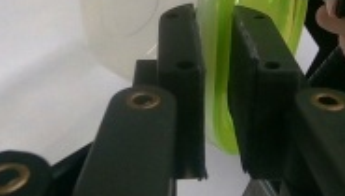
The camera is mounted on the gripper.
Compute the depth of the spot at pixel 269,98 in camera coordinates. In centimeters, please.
About 8.0 centimeters.
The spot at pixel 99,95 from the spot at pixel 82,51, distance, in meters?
About 0.029 meters.
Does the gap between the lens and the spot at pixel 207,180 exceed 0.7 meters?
Nope.
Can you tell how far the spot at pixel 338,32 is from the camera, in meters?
About 0.240 meters.
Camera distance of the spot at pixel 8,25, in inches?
About 8.3 inches.
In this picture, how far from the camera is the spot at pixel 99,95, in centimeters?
About 24.0 centimeters.
